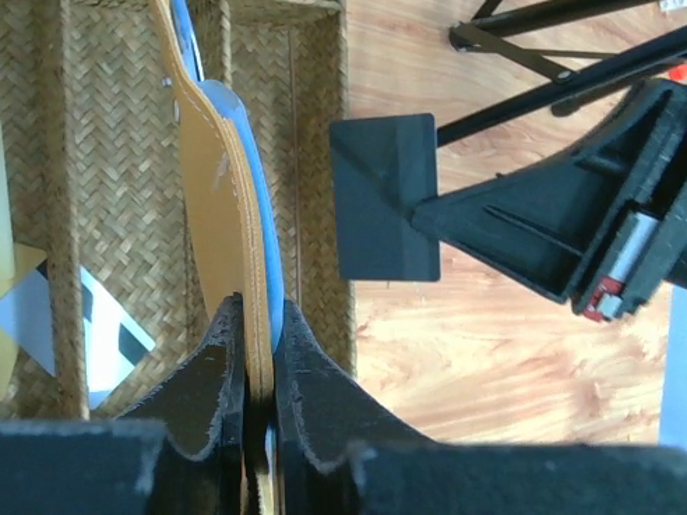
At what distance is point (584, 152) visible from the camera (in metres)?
0.263

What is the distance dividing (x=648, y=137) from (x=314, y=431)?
22.9cm

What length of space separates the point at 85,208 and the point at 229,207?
243 mm

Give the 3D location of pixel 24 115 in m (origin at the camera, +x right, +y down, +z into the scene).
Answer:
(-0.171, -0.076, 0.302)

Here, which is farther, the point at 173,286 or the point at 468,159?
the point at 468,159

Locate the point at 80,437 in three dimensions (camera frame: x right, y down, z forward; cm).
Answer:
(-1.5, 1.0, 3.3)

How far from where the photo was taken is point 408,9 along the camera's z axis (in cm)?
47.5

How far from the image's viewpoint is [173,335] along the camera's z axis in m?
0.371

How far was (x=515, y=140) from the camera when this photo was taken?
1.881 ft

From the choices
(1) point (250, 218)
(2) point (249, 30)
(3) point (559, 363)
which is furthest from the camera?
(3) point (559, 363)

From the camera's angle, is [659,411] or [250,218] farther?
[659,411]

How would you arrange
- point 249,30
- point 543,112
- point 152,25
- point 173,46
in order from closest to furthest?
1. point 173,46
2. point 152,25
3. point 249,30
4. point 543,112

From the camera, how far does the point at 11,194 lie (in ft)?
0.992

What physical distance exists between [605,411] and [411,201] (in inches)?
20.70

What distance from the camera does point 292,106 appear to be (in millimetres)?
409

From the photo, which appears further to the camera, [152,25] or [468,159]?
[468,159]

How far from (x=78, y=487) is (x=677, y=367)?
917 millimetres

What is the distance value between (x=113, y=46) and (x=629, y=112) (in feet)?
0.868

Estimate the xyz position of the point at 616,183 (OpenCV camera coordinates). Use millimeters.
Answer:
(113, -31, 266)

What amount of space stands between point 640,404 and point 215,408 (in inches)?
31.18

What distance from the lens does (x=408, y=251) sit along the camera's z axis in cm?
31.0

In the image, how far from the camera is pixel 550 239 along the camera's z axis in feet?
0.916

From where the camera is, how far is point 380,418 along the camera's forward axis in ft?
0.265
